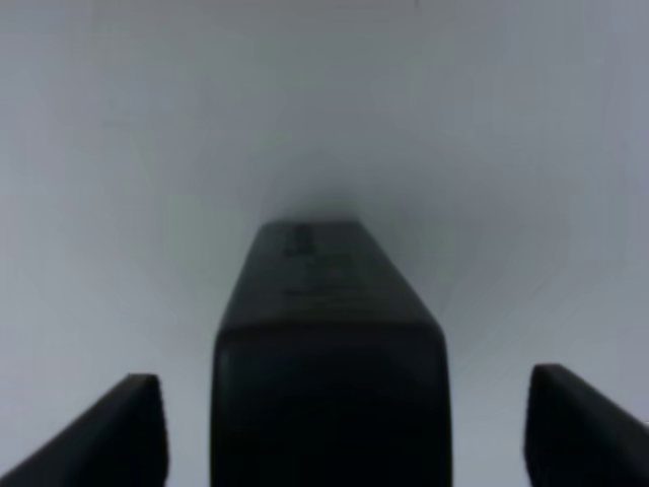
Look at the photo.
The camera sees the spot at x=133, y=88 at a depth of 19.4 centimetres.
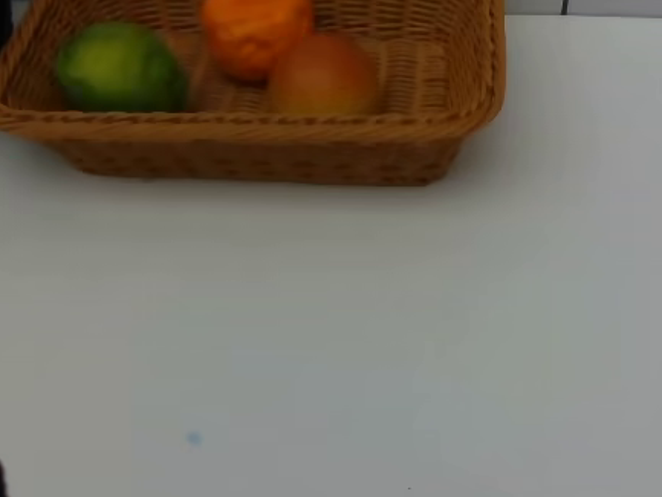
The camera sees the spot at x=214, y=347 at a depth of 48.5 centimetres.
